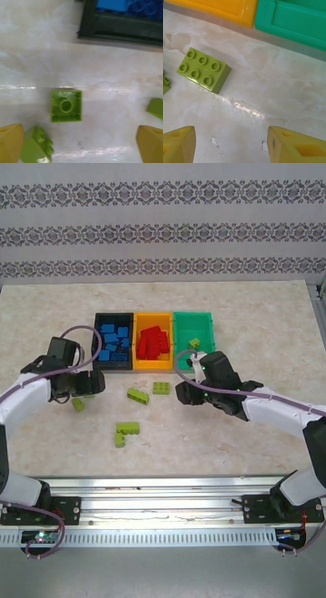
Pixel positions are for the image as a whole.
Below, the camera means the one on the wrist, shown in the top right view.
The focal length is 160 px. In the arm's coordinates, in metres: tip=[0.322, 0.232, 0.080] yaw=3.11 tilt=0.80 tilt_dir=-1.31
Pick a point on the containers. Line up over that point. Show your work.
Containers: at (313, 17)
Spot straight below the gripper: (251, 130)
Gap right in the picture ≈ 0.059 m
Gap up in the picture ≈ 0.083 m
Picture right, in the arm's axes = (cos(yaw), sin(yaw)) = (cos(3.11), sin(3.11)) = (-1.000, 0.032)
Picture up, in the arm's axes = (-sin(yaw), cos(yaw)) = (-0.032, -1.000)
Move = gap right * picture right + gap up * picture up = 0.059 * (-1.000, 0.032) + 0.083 * (-0.032, -1.000) = (-0.062, -0.081) m
New position = tip + move = (0.322, 0.232) + (-0.062, -0.081) = (0.260, 0.151) m
Distance to move = sqrt((-0.062)^2 + (-0.081)^2) = 0.102 m
Lined up already (within 0.02 m)? 0.102 >= 0.02, so no
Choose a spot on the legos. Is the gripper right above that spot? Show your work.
Legos: at (204, 70)
Spot straight below the gripper: (251, 130)
Gap right in the picture ≈ -0.042 m
Gap up in the picture ≈ 0.058 m
Picture right, in the arm's axes = (cos(yaw), sin(yaw)) = (cos(3.11), sin(3.11)) = (-1.000, 0.032)
Picture up, in the arm's axes = (-sin(yaw), cos(yaw)) = (-0.032, -1.000)
Move = gap right * picture right + gap up * picture up = -0.042 * (-1.000, 0.032) + 0.058 * (-0.032, -1.000) = (0.040, -0.059) m
New position = tip + move = (0.322, 0.232) + (0.040, -0.059) = (0.362, 0.173) m
Distance to move = sqrt(0.040^2 + (-0.059)^2) = 0.071 m
Lined up (within 0.02 m)? 0.071 >= 0.02, so no
